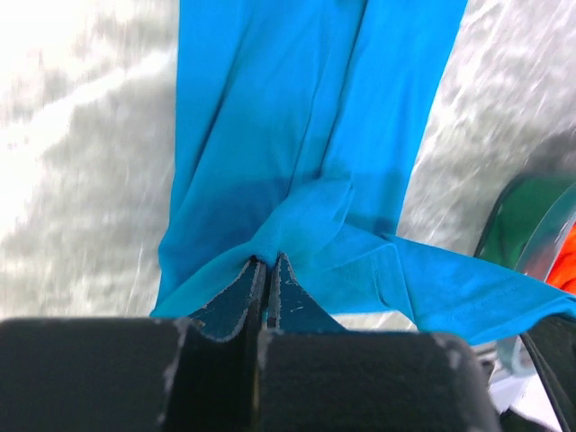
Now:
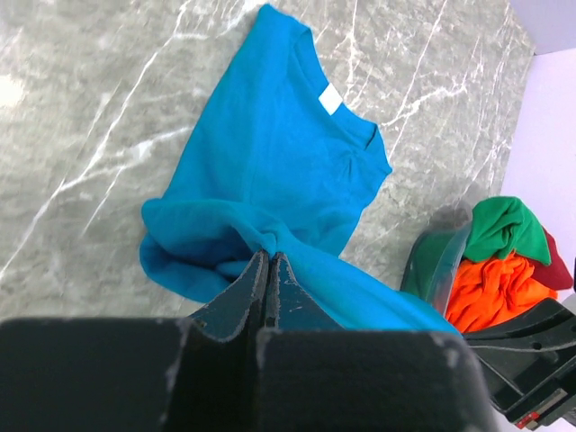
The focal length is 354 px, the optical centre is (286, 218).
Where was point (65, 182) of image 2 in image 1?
out of view
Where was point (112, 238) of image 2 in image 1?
[45, 249]
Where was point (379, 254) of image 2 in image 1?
[447, 213]
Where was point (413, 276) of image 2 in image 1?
[496, 237]
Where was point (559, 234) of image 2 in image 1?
out of view
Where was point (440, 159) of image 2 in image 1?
[558, 64]
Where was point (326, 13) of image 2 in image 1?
out of view
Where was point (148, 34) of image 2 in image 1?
out of view
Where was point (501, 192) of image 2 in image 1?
out of view
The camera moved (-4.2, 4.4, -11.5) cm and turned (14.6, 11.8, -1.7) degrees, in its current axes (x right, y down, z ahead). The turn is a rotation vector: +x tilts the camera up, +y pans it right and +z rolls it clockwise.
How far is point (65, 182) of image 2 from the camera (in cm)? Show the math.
In image 1: out of view, so can't triangulate
Estimated depth ≈ 24.8 cm
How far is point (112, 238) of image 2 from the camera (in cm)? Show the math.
In image 1: (45, 249)
Lens distortion: small
With the camera's turn undone = (45, 249) rotated by (-14.6, -11.8, 1.7) degrees = (-105, 350)
Shift in x = -105 - 112 = -217 px
Pixels from centre = -105 - 286 = -391 px
Depth = (focal length · move right - pixels from centre · move ahead) / shift = (354 · (-4.2) - (-391) · (-11.5)) / (-217) = (-1486.8 - 4496.5) / (-217) = -5983.3 / (-217) = 27.6 cm
